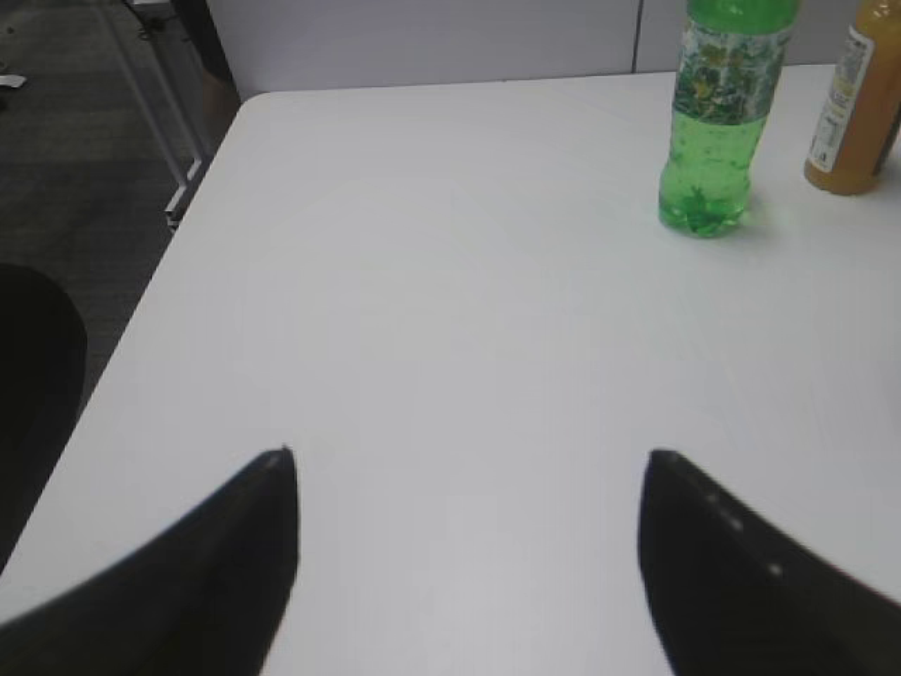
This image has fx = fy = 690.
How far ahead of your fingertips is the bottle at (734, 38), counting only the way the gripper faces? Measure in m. Roughly 0.294 m ahead of the tips.
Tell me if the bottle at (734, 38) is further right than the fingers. yes
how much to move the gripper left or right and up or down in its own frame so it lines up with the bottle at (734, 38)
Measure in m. It's 0.143 m right and 0.082 m up in the gripper's frame.
